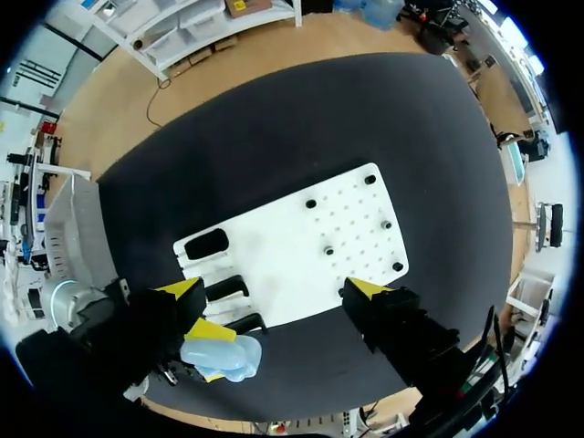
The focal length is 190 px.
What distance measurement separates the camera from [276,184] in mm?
238

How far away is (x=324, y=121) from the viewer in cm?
23.1

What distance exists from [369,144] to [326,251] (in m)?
0.150

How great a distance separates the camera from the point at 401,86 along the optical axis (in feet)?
0.710

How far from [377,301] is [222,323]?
0.804ft

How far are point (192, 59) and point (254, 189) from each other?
1512 millimetres

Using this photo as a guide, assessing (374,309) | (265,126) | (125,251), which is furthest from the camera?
(125,251)

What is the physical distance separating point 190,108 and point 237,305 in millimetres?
1281

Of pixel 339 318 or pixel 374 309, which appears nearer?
pixel 374 309

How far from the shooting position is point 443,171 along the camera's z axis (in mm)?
213

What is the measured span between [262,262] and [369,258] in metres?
0.134

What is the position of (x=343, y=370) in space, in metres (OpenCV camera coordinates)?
(0.106, 0.265, 0.232)

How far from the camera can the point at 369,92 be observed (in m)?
0.223

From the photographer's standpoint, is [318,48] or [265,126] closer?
[265,126]

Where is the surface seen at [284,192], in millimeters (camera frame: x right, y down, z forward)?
(4, -26, 237)

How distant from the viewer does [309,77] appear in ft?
0.760

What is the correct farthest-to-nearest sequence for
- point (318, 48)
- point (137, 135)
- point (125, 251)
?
point (137, 135) → point (318, 48) → point (125, 251)

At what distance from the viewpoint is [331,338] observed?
0.232 metres

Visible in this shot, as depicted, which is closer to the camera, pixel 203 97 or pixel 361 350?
pixel 361 350

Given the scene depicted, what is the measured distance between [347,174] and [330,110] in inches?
3.67

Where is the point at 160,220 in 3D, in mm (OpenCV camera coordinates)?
(-184, 11, 255)

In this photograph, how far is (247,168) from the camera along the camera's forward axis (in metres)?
0.241

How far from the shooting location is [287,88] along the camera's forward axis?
0.235m
